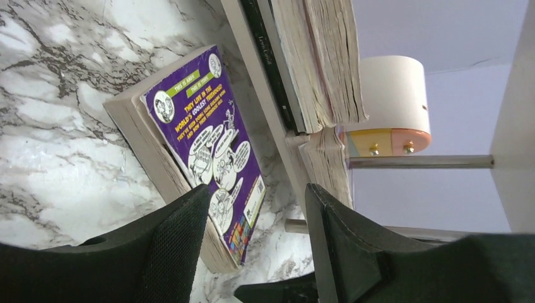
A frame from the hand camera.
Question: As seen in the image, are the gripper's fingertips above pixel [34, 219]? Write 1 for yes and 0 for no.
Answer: 1

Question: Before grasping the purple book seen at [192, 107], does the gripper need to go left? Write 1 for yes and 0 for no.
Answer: 1

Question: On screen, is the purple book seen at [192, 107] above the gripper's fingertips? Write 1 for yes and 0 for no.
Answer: 1

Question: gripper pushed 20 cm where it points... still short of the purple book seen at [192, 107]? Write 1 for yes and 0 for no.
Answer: 0

